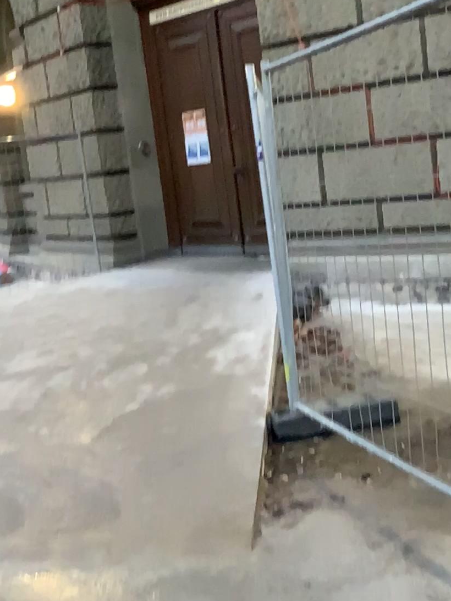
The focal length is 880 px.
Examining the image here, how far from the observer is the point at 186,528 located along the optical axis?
3635 millimetres

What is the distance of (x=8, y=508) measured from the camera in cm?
405

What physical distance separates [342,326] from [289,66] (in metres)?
1.25

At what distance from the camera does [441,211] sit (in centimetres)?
308

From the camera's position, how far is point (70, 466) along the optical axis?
14.6 ft

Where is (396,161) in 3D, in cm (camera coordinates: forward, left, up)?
(334, -66, 54)

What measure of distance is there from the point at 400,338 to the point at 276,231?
122 centimetres

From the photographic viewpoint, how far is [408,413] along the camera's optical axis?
11.7ft

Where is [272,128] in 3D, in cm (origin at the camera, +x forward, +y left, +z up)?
(433, -23, 86)

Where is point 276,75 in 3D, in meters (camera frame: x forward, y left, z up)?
(4.16, -0.25, 1.09)

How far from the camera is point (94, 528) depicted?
12.3 feet

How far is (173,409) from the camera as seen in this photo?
504 centimetres

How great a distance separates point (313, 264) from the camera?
4220 mm

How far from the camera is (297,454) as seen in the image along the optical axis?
4.44 metres
